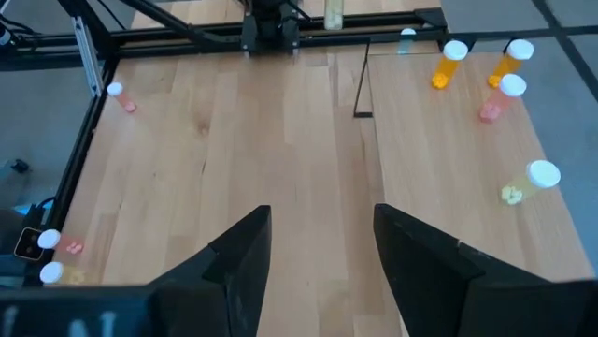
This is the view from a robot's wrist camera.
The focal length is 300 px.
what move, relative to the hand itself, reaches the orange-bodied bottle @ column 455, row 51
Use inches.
Right: 7 in; up: 2 in; forward: 11 in

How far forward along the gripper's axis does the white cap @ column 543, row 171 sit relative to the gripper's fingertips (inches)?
Around 6 in

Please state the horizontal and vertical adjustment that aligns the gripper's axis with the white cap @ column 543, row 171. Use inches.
Right: 9 in; down: 2 in

